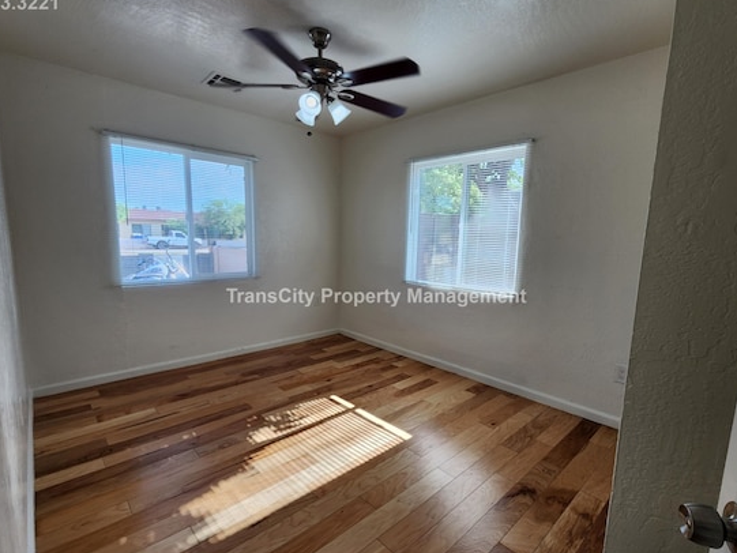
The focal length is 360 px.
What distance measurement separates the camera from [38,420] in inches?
93.3

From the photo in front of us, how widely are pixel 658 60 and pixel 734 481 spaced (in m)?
2.61

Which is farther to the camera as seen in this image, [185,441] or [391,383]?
[391,383]

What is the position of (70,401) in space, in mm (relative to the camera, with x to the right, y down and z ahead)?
(-2204, 931, 2657)

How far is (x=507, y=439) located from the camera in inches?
87.5

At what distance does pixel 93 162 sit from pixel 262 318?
1.94 metres

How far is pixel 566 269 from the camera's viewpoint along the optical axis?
2.60 metres

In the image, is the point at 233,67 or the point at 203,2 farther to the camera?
the point at 233,67

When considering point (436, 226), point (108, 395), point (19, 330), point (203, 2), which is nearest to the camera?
point (203, 2)

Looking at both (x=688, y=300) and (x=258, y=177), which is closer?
(x=688, y=300)

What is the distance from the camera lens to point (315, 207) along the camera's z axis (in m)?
4.20

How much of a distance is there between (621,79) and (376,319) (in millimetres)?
2947

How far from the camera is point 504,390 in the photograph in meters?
2.96

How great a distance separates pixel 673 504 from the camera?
758 mm

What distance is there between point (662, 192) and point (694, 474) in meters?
0.61

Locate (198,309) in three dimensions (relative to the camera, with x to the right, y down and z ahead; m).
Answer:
(-1.62, 0.33, 3.45)

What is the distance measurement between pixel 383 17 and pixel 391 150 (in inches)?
70.4

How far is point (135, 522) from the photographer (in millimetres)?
1534

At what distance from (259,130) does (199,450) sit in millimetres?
2941

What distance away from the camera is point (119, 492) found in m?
1.71

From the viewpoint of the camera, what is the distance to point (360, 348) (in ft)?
13.4

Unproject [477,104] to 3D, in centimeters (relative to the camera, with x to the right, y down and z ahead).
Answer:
(91, -143, 306)

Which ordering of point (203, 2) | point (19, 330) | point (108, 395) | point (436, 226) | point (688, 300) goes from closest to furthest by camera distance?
1. point (688, 300)
2. point (203, 2)
3. point (19, 330)
4. point (108, 395)
5. point (436, 226)
